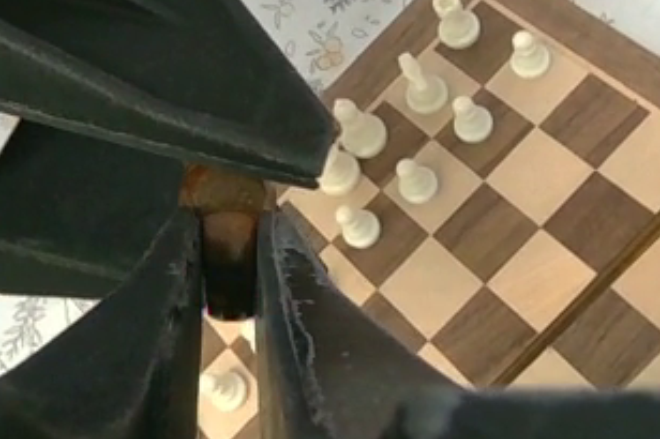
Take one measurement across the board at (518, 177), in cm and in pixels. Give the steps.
Physical span ≈ 14.3 cm
Endpoints: (377, 39), (615, 271)
Span in pixels = √((615 − 377)² + (271 − 39)²) = 332 px
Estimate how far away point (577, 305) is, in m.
0.34
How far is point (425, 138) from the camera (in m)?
0.39
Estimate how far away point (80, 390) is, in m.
0.08
